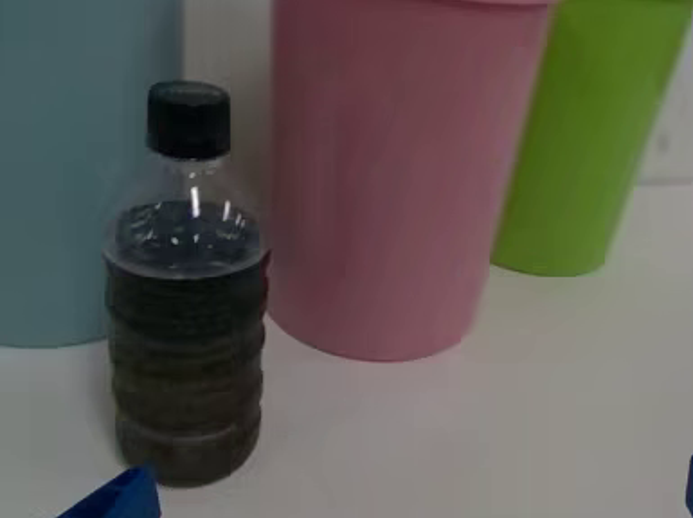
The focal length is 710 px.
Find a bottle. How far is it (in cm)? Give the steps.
Pixel: (189, 288)
Opposite edges: (105, 285), (267, 285)
Span in pixels = 267 - 105 = 162 px
True span ≈ 6.5 cm
Distance = focal length * true span / span in pixels = 710 * 6.5 / 162 = 28.5 cm
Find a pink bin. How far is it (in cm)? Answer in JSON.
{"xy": [400, 141], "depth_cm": 35.9}
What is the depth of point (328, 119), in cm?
36.1
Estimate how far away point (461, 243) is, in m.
0.411
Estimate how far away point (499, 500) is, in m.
0.347
